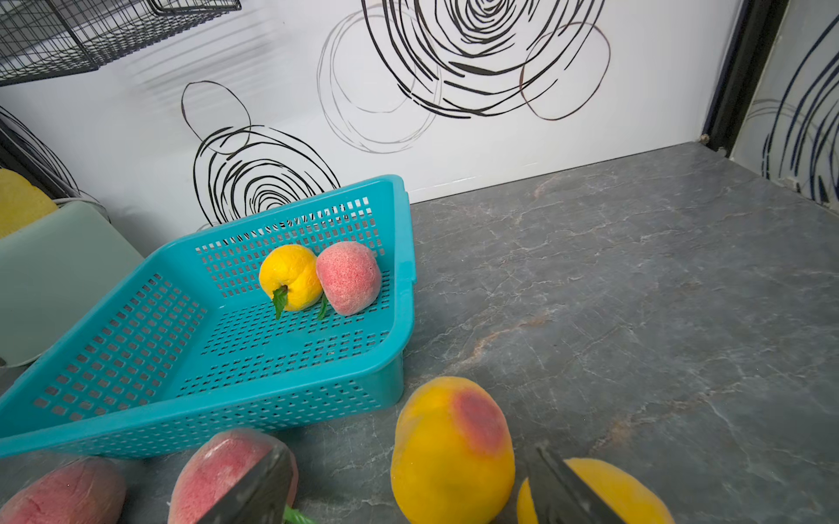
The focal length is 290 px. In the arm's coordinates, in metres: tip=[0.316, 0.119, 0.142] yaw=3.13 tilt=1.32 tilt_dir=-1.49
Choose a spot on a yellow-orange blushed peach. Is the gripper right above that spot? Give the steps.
Yellow-orange blushed peach: pixel (454, 449)
Spot straight below the gripper: (463, 494)
Gap right in the image ≈ -0.001 m
Gap up in the image ≈ 0.016 m
Image right, in the arm's axes = (cos(yaw), sin(yaw)) = (cos(3.13), sin(3.13)) = (-1.000, 0.012)
Image up, in the arm's axes = (-sin(yaw), cos(yaw)) = (-0.012, -1.000)
Move = gap right × image right + gap up × image up = -0.001 × (-1.000, 0.012) + 0.016 × (-0.012, -1.000) = (0.001, -0.016) m
Goal = tip + move = (0.316, 0.119) + (0.001, -0.016) = (0.317, 0.103) m
Distance to move = √(0.001² + (-0.016)²) = 0.016 m
Lined up (within 0.02 m)? 0.016 < 0.02, so yes
